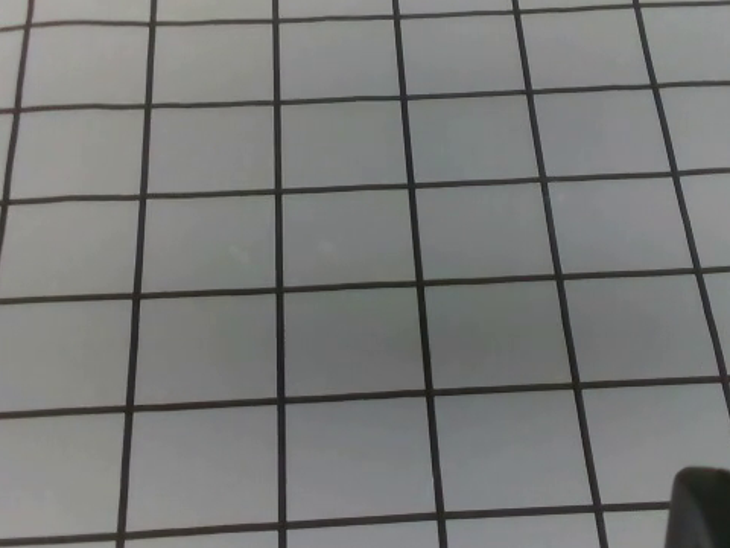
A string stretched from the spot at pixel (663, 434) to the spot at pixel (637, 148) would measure 0.121 metres.
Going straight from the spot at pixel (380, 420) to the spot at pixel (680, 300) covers 0.120 metres.
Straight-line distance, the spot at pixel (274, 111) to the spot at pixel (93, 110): 0.073 metres.
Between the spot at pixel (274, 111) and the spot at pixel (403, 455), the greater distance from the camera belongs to the spot at pixel (274, 111).
